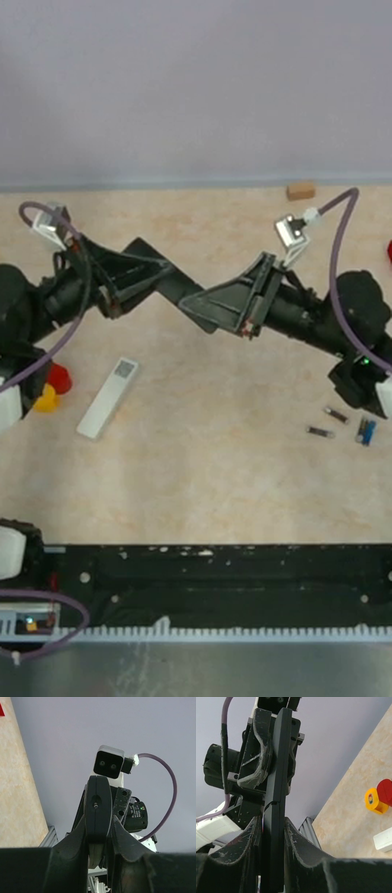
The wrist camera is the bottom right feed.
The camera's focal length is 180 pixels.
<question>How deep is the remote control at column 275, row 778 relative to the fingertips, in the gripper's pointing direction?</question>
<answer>0.012m.</answer>
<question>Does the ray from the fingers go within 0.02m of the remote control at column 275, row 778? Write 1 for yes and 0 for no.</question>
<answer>0</answer>
